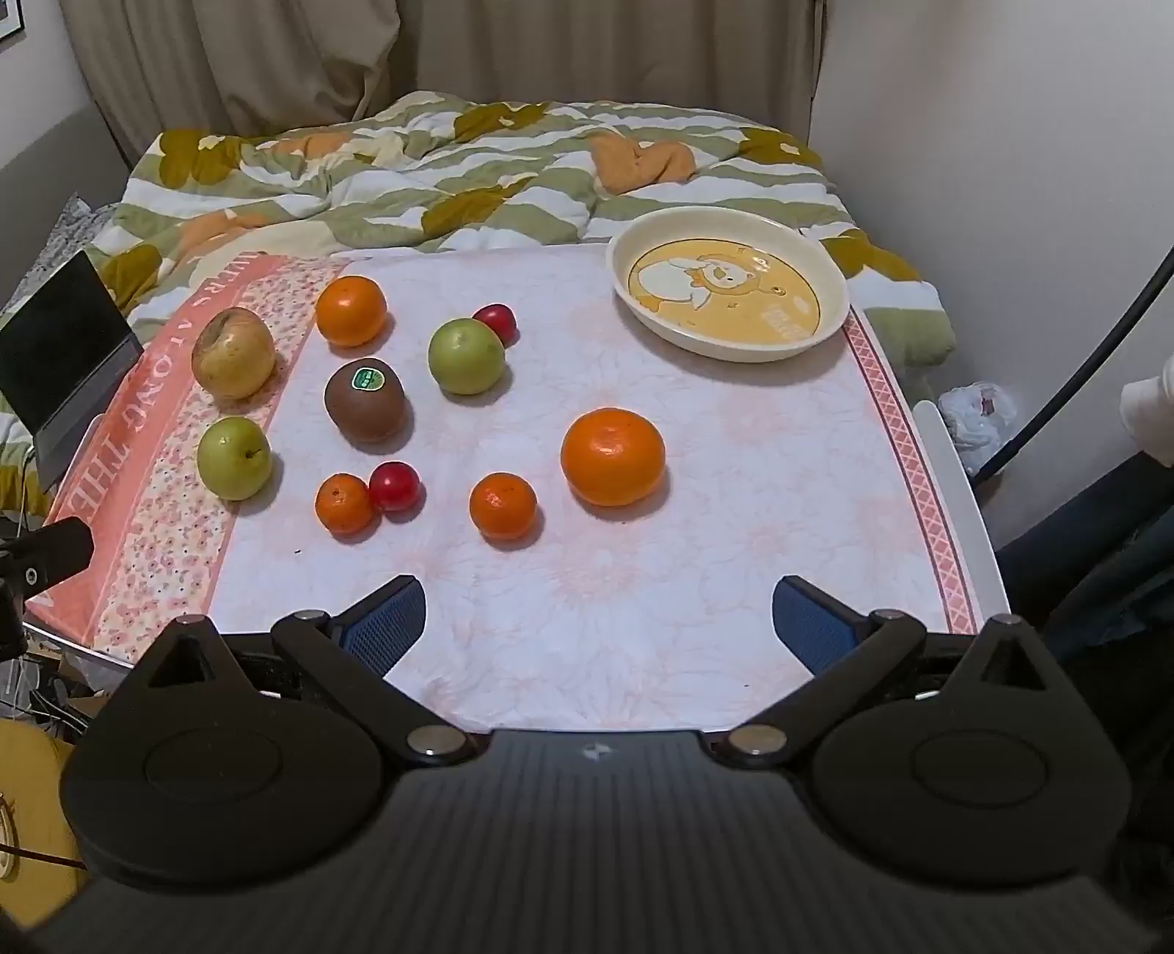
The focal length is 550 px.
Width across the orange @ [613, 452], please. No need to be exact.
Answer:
6 centimetres
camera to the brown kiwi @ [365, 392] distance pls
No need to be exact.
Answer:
33 centimetres
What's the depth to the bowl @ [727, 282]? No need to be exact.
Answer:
45 centimetres
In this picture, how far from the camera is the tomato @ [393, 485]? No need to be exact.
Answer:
30 centimetres
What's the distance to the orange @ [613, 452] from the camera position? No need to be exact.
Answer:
30 centimetres
